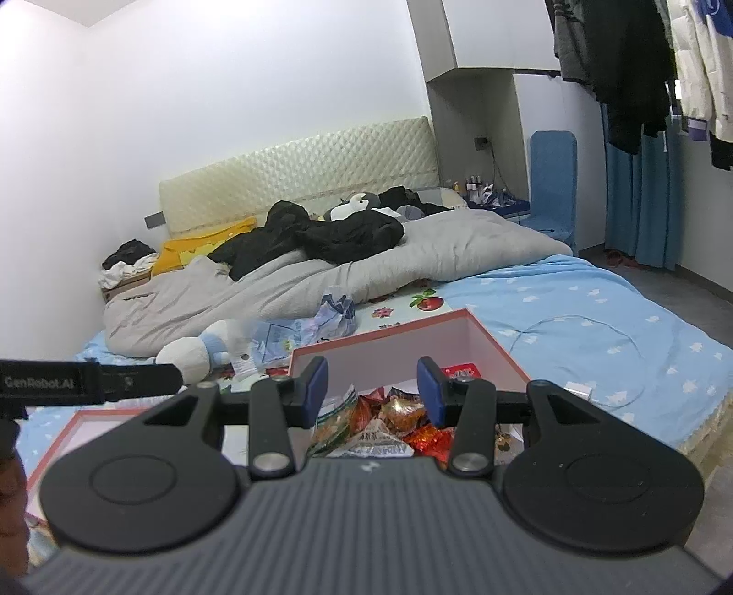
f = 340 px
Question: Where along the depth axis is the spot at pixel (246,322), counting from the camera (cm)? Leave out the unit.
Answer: 76.1

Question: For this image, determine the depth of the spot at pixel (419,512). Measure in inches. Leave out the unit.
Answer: 1.7

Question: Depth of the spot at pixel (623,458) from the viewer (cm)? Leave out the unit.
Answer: 4.7

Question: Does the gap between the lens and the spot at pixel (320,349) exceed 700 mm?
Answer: nope

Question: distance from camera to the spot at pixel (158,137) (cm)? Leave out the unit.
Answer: 185.0

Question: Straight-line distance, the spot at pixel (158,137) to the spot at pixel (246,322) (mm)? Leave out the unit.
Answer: 1947

